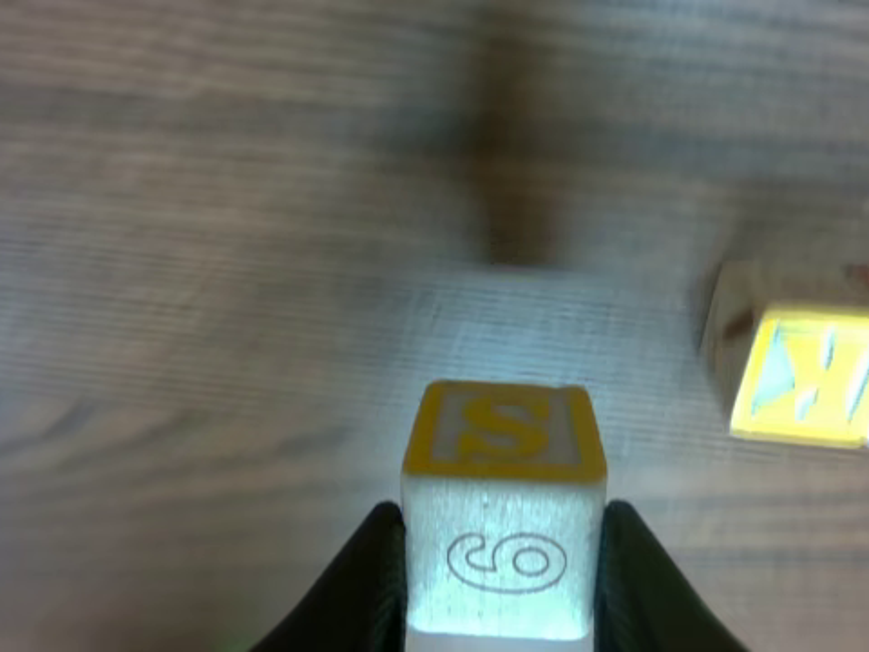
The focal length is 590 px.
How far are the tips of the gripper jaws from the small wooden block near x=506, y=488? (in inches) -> 0.6 in.
